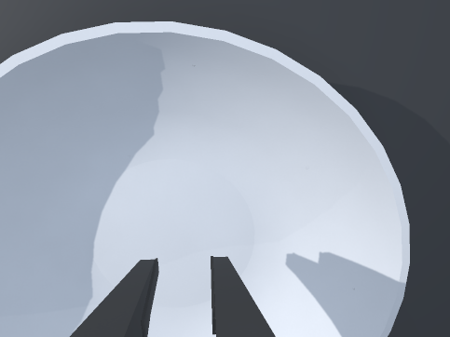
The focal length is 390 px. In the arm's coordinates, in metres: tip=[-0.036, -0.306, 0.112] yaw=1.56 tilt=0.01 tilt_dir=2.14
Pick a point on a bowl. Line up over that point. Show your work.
Bowl: at (165, 184)
Where the gripper would land: (188, 208)
Error right in the image ≈ -0.010 m
Error up in the image ≈ 0.012 m
Image right, in the arm's axes = (cos(yaw), sin(yaw)) = (cos(1.56), sin(1.56)) = (0.011, 1.000)
Image up, in the arm's axes = (-sin(yaw), cos(yaw)) = (-1.000, 0.011)
Move = error right × image right + error up × image up = -0.010 × (0.011, 1.000) + 0.012 × (-1.000, 0.011) = (-0.012, -0.010) m
Target = tip + move = (-0.036, -0.306) + (-0.012, -0.010) = (-0.048, -0.316) m
Distance to move = √((-0.012)² + (-0.010)²) = 0.016 m
Lined up before moving (within 0.02 m)? 0.016 < 0.02, so yes
